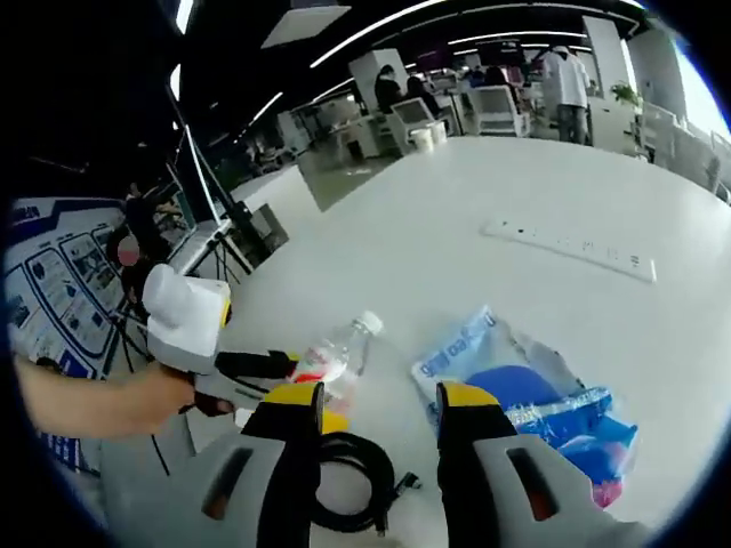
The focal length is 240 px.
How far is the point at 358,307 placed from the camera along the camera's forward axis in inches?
13.19

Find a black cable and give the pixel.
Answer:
(354, 480)

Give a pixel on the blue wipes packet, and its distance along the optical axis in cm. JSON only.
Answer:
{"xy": [521, 394], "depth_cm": 16.3}

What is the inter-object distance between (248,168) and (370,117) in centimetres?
272.1

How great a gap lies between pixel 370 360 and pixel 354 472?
0.424ft

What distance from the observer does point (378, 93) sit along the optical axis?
240.2cm

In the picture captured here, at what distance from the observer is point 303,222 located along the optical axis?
78.18 inches

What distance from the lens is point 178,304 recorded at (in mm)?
126

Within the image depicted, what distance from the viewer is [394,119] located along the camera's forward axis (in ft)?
8.320

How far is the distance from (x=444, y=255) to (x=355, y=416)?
0.824ft

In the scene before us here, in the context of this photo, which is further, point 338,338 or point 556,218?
point 556,218

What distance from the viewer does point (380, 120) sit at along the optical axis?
334.8cm

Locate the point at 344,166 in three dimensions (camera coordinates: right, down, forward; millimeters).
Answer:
(-628, -2152, 4244)

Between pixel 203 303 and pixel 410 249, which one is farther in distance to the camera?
pixel 410 249

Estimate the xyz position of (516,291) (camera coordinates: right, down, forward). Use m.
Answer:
(0.167, 0.016, 0.255)

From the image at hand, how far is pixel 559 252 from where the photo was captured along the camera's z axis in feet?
0.867

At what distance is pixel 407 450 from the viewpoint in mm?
177

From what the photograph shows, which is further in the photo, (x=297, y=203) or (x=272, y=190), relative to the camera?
(x=297, y=203)

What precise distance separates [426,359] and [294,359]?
150 mm
